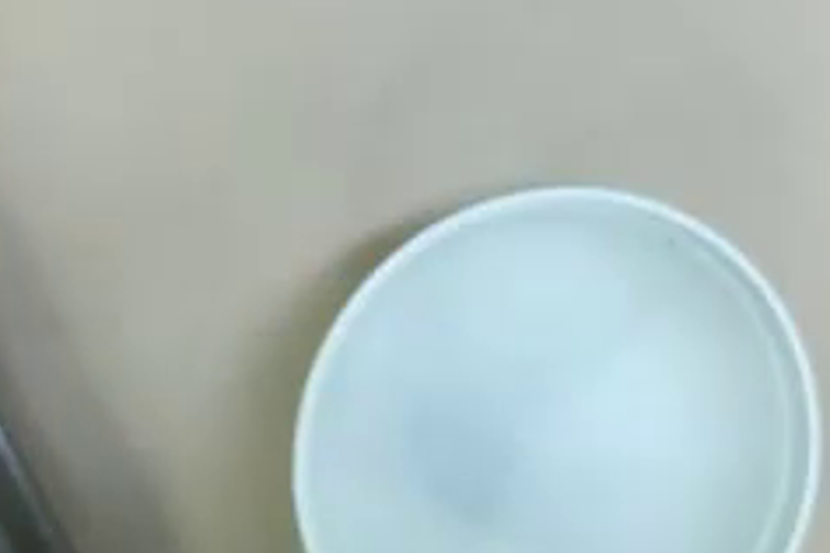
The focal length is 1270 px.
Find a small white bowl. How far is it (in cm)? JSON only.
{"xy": [562, 418], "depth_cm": 28.6}
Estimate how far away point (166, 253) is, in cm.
28.9
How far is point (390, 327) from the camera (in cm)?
28.3
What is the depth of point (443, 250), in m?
0.282
